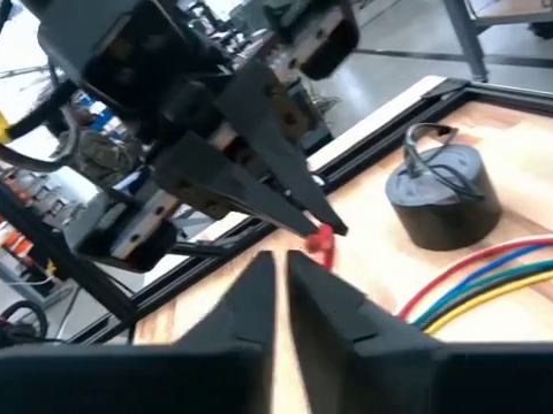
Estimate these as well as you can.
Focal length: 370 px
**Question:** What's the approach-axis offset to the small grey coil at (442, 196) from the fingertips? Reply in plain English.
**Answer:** In the gripper's forward direction, the gap from the tips to the small grey coil at (442, 196) measures 263 millimeters.

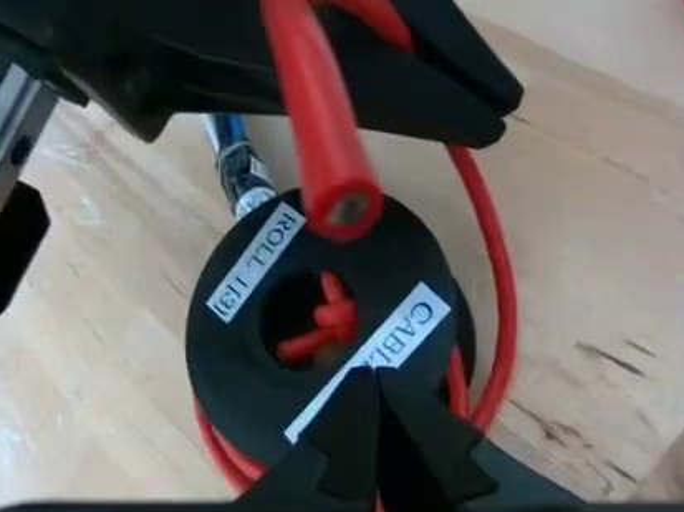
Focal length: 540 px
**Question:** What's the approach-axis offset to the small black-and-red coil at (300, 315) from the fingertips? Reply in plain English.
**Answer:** In the gripper's forward direction, the gap from the tips to the small black-and-red coil at (300, 315) measures 28 millimeters.

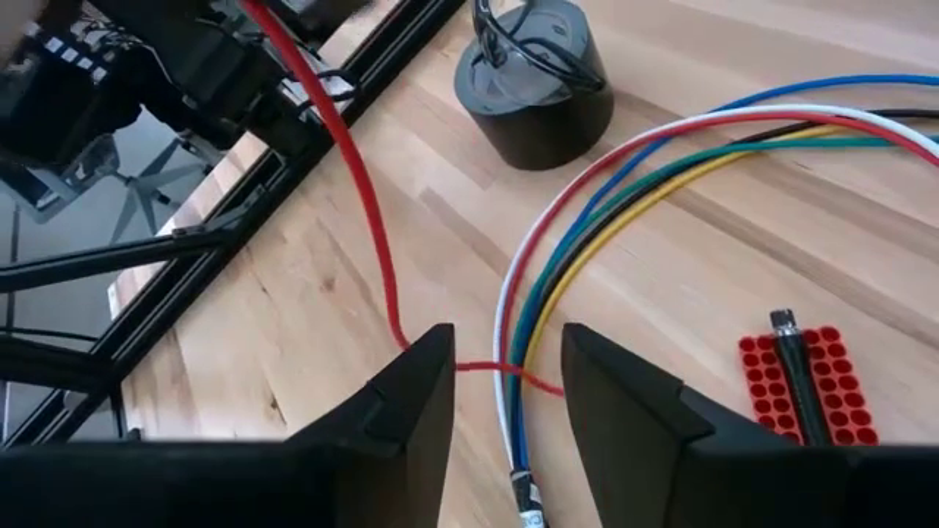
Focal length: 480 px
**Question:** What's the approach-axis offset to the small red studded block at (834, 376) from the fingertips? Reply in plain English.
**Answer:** In the gripper's forward direction, the gap from the tips to the small red studded block at (834, 376) measures 98 millimeters.

